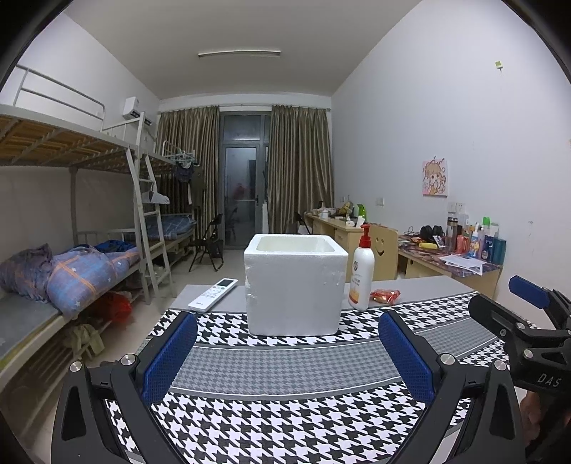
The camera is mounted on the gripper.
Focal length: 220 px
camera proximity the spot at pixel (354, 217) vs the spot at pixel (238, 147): The spot at pixel (354, 217)
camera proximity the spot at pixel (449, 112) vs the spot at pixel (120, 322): The spot at pixel (449, 112)
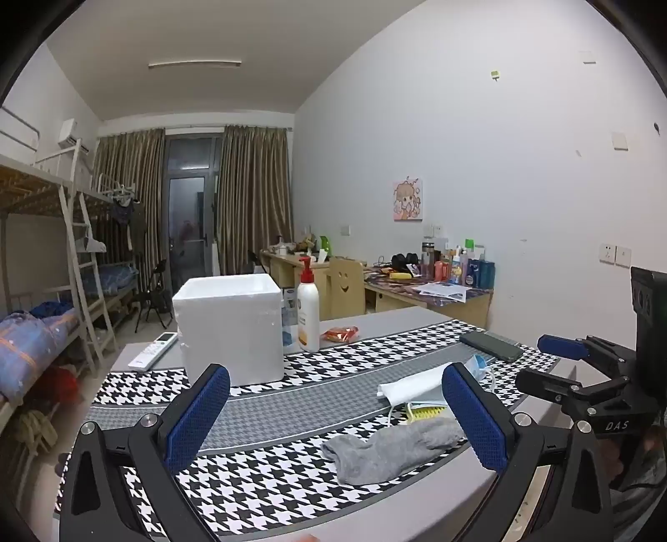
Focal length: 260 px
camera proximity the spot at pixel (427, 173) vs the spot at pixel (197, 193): The spot at pixel (427, 173)
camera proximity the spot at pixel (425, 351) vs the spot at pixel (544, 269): The spot at pixel (425, 351)
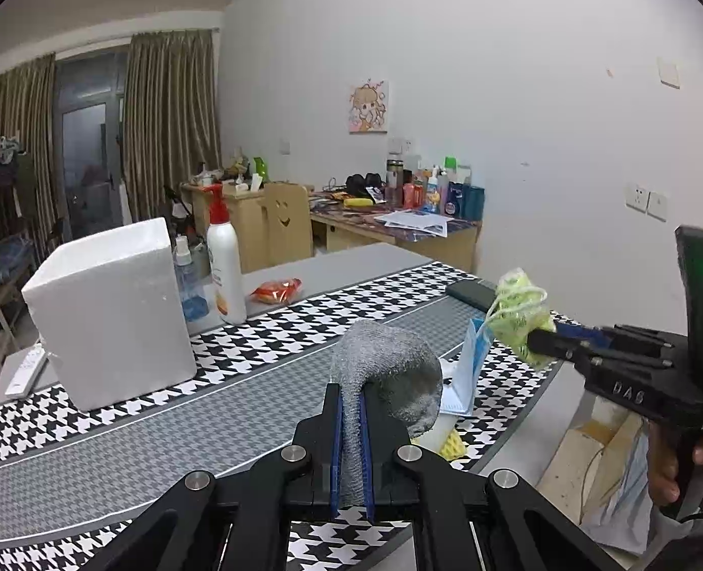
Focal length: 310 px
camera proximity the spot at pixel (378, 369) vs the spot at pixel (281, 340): The spot at pixel (378, 369)
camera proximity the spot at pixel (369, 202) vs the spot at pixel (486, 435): The spot at pixel (486, 435)
